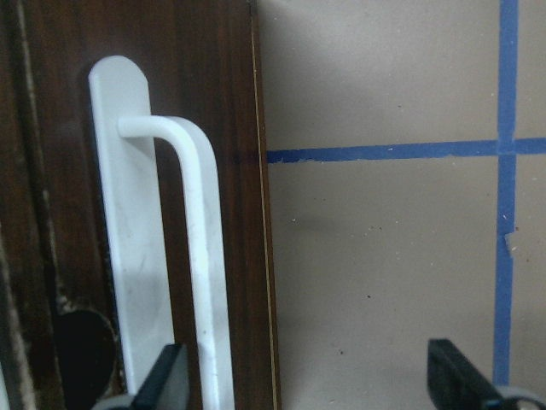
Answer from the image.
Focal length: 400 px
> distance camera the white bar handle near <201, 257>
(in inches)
5.3
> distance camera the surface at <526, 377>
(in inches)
10.3
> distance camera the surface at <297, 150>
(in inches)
11.4
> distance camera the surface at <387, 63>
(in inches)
10.2
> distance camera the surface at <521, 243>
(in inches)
9.8
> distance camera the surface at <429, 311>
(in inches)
10.9
